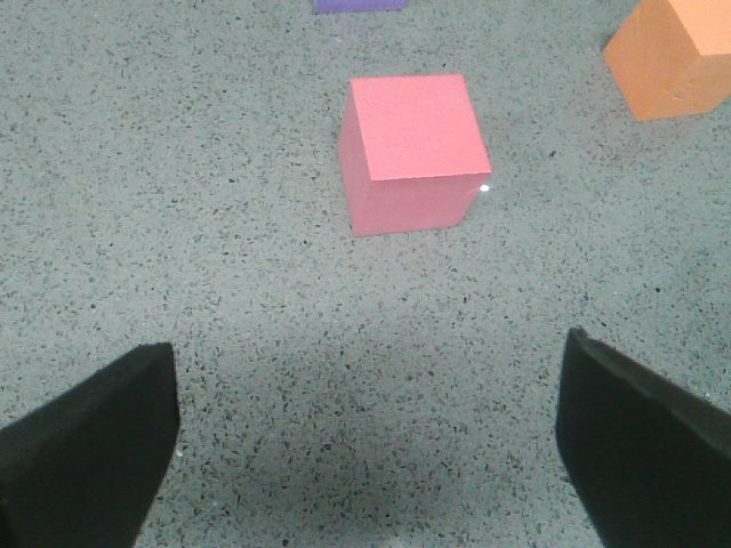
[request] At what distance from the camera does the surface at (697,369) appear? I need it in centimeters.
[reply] 29.9 cm or so.
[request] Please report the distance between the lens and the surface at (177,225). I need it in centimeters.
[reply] That's 29.0 cm.
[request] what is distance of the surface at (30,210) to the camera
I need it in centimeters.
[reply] About 28.2 cm from the camera.
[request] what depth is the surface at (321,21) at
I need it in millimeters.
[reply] 364 mm or so.
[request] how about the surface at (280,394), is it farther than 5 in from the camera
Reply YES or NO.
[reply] YES
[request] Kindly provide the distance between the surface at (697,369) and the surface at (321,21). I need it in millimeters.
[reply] Straight line: 301 mm.
